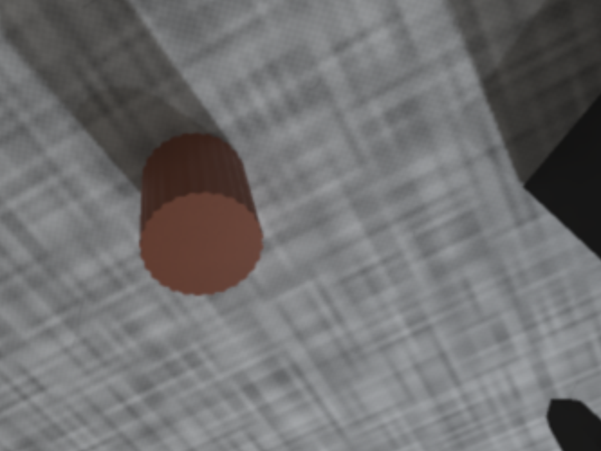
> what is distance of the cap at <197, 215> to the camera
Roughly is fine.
0.12 metres
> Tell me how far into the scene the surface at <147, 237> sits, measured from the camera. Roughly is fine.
0.12 metres
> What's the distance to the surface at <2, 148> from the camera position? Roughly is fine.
0.14 metres
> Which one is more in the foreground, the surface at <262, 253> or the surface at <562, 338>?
the surface at <262, 253>
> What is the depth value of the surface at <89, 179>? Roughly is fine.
0.15 metres
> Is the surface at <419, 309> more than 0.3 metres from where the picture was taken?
no
